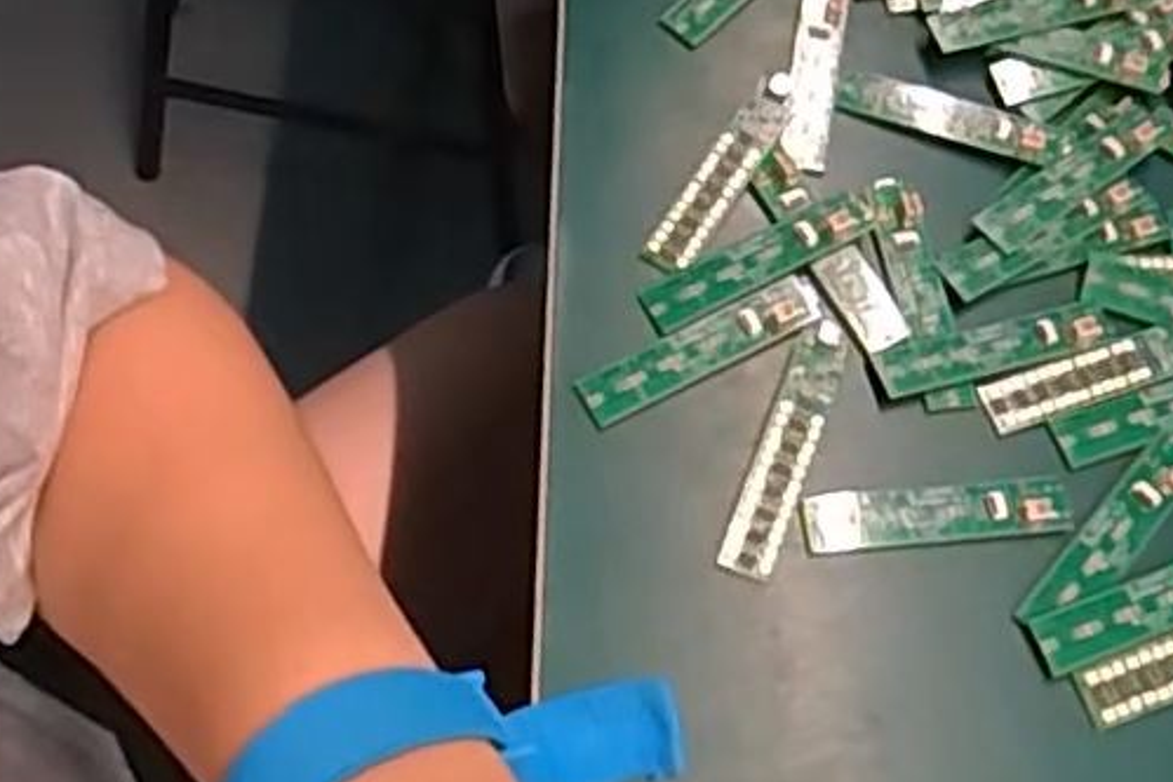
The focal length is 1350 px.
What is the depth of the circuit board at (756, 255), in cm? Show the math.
Opposite edges: (647, 318), (867, 206)
Real size ≈ 8.2 cm
Size in pixels = sqrt((867 - 647)^2 + (318 - 206)^2) = 247 px
Depth = focal length * real size / size in pixels = 1350 * 8.2 / 247 = 44.8 cm
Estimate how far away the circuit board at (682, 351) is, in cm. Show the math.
Opposite edges: (584, 408), (815, 293)
Real size ≈ 8.3 cm
Size in pixels = sqrt((815 - 584)^2 + (408 - 293)^2) = 258 px
Depth = focal length * real size / size in pixels = 1350 * 8.3 / 258 = 43.4 cm
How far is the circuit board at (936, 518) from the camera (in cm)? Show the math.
Opposite edges: (800, 526), (1070, 509)
Real size ≈ 8.3 cm
Size in pixels = sqrt((1070 - 800)^2 + (526 - 509)^2) = 271 px
Depth = focal length * real size / size in pixels = 1350 * 8.3 / 271 = 41.3 cm
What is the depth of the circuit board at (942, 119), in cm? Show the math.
Opposite edges: (838, 87), (1047, 147)
Real size ≈ 7.8 cm
Size in pixels = sqrt((1047 - 838)^2 + (147 - 87)^2) = 217 px
Depth = focal length * real size / size in pixels = 1350 * 7.8 / 217 = 48.5 cm
